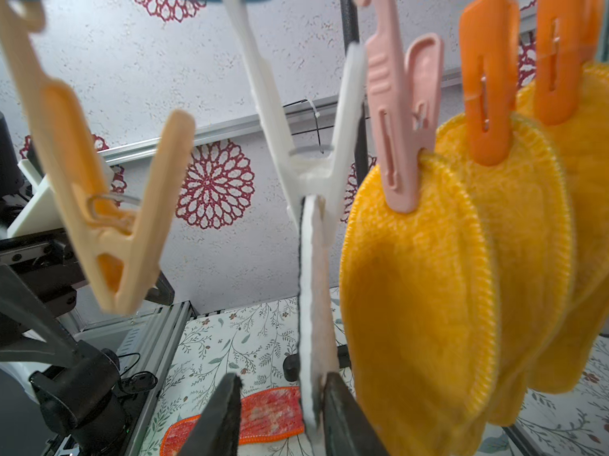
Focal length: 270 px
<question>What's the distance from the claw tips to the mottled red insole?
A. 198.7 cm
B. 34.5 cm
C. 110.8 cm
D. 61.8 cm</question>
<answer>B</answer>
